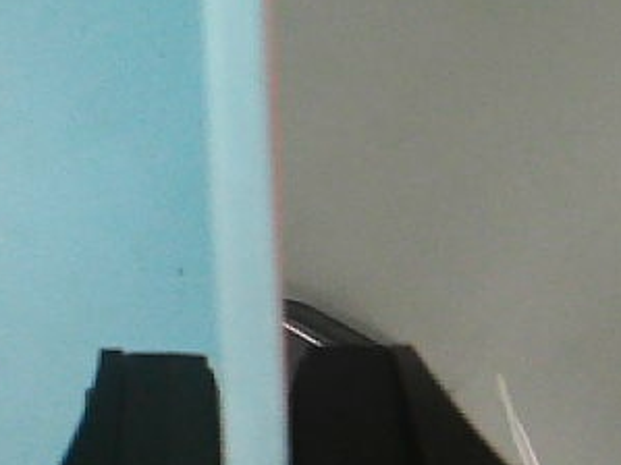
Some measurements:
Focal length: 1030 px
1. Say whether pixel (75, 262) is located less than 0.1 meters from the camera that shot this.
no
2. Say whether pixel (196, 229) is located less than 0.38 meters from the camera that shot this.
yes
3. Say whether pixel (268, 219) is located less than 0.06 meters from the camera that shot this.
no
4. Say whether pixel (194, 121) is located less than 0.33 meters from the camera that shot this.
yes
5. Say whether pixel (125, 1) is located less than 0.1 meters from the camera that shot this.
no
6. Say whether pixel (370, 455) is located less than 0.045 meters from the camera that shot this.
no
